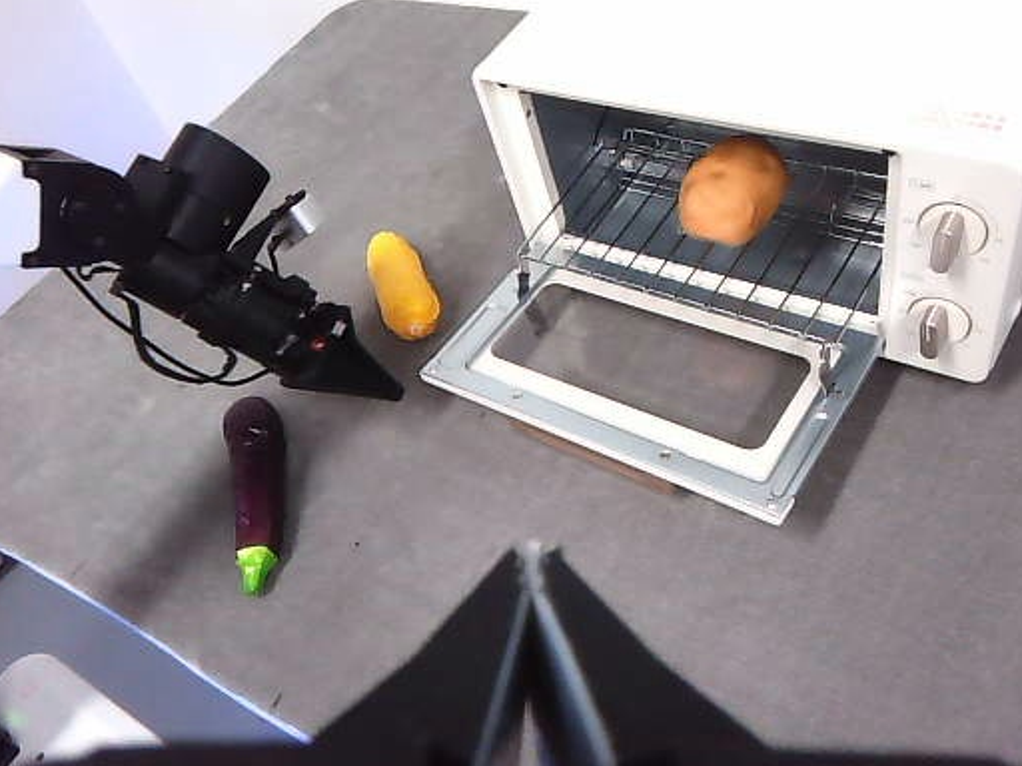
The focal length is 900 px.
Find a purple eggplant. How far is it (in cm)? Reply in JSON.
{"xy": [256, 467], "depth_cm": 67.3}
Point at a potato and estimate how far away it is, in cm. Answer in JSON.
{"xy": [735, 190], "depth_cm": 58.7}
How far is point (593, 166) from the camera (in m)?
0.727
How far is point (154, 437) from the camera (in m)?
0.764
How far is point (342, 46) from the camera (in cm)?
110.5
